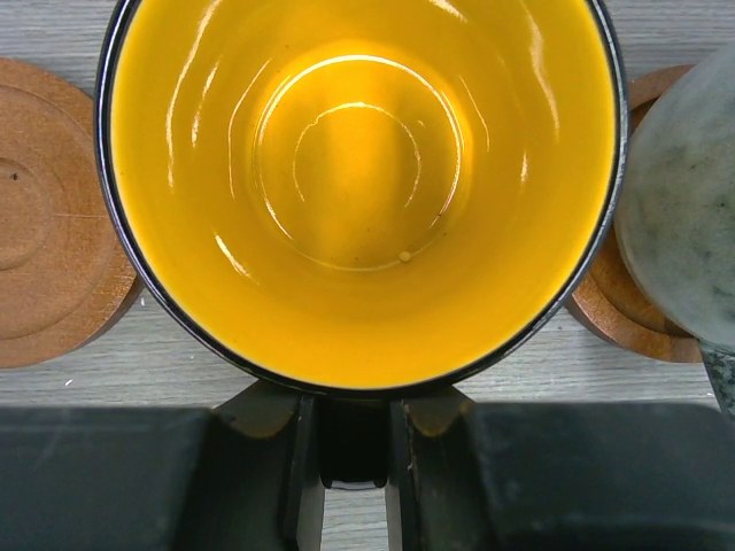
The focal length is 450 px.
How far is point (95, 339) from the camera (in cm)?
16.9
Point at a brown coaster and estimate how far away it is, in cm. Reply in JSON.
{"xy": [67, 274], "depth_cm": 16.0}
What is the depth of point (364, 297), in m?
0.116
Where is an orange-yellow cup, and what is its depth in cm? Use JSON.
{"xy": [361, 192], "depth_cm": 13.8}
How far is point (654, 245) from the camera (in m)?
0.126
